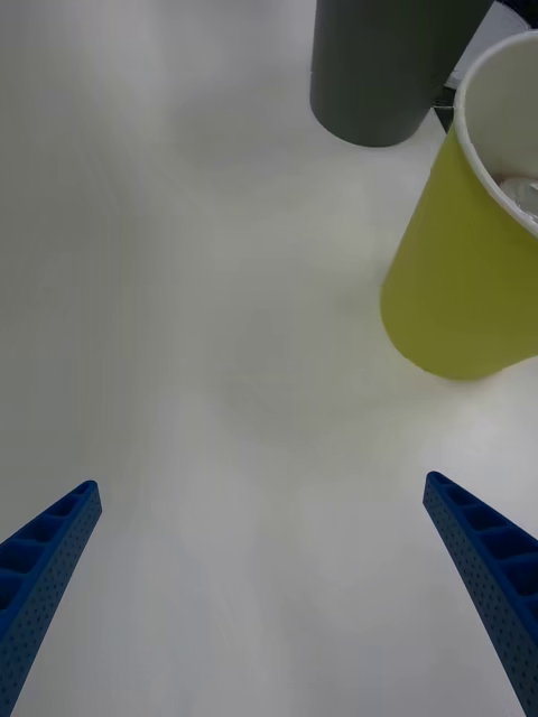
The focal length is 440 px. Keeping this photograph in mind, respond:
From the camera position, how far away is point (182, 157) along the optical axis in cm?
52.4

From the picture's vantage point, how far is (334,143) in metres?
0.566

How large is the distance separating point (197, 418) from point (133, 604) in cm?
15.5

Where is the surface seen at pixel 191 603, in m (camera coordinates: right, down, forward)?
(-0.057, 0.188, 0.340)

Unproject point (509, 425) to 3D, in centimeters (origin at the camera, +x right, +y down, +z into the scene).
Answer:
(24.0, 6.2, 42.8)

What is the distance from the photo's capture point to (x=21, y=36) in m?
0.584

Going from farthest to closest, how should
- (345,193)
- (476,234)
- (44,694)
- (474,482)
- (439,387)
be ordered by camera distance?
(345,193), (439,387), (474,482), (44,694), (476,234)

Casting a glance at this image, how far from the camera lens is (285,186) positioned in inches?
20.73

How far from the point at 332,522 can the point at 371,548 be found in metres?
0.039

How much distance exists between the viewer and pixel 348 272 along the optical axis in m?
0.486

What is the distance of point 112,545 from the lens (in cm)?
34.8

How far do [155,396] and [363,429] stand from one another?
0.643 feet

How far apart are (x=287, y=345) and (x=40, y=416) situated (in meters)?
0.235

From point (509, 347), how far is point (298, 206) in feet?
0.932

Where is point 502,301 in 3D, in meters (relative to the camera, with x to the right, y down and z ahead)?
(0.165, -0.042, 0.302)

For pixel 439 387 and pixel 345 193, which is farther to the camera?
pixel 345 193

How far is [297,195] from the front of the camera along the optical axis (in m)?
0.523

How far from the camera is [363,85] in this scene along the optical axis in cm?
48.9

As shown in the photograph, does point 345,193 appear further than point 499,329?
Yes

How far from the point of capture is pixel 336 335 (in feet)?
1.488

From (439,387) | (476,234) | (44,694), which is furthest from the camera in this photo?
(439,387)

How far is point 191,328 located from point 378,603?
293 millimetres

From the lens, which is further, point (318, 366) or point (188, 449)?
point (318, 366)
